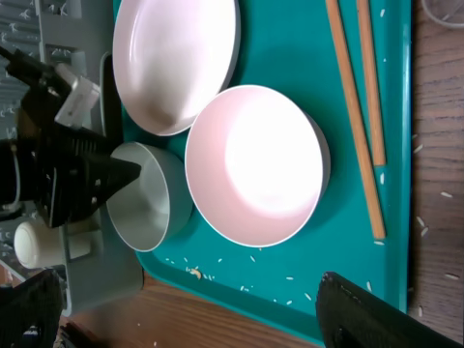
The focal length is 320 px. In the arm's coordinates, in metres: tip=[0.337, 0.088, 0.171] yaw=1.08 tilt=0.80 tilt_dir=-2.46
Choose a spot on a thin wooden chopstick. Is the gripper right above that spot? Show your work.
Thin wooden chopstick: at (374, 208)
Spot straight below the gripper: (359, 197)
Offset right in the image ~ 0.011 m
Offset up in the image ~ -0.006 m
Image right, in the arm's axes = (cos(yaw), sin(yaw)) = (cos(1.08), sin(1.08)) = (0.471, 0.882)
Image up, in the arm's axes = (-sin(yaw), cos(yaw)) = (-0.882, 0.471)
Move = offset right * image right + offset up * image up = 0.011 * (0.471, 0.882) + (-0.006) * (-0.882, 0.471) = (0.010, 0.007) m
Goal = tip + move = (0.337, 0.088) + (0.010, 0.007) = (0.347, 0.095) m
Distance to move = sqrt(0.010**2 + 0.007**2) = 0.012 m
Lined up (within 0.02 m)? 0.012 < 0.02, so yes
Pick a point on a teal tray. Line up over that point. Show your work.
Teal tray: at (288, 56)
Spot straight below the gripper: (359, 197)
Offset right in the image ~ -0.060 m
Offset up in the image ~ 0.103 m
Image right, in the arm's axes = (cos(yaw), sin(yaw)) = (cos(1.08), sin(1.08)) = (0.471, 0.882)
Image up, in the arm's axes = (-sin(yaw), cos(yaw)) = (-0.882, 0.471)
Move = offset right * image right + offset up * image up = -0.060 * (0.471, 0.882) + 0.103 * (-0.882, 0.471) = (-0.119, -0.004) m
Goal = tip + move = (0.337, 0.088) + (-0.119, -0.004) = (0.218, 0.084) m
Distance to move = sqrt((-0.119)**2 + (-0.004)**2) = 0.119 m
Lined up before moving (within 0.02 m)? 0.119 >= 0.02, so no
